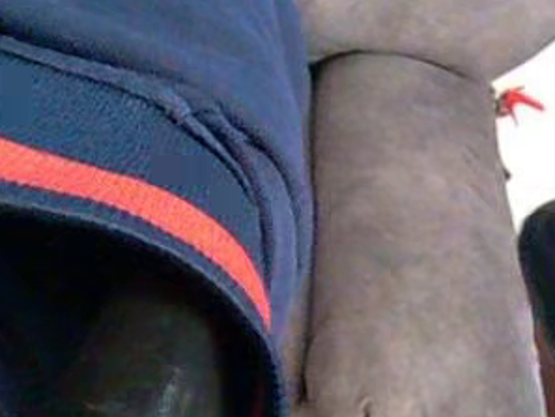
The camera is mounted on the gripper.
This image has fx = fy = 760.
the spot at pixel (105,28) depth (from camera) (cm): 10
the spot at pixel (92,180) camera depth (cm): 8
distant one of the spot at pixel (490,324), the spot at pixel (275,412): spot at pixel (490,324)
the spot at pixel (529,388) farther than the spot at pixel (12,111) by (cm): 66
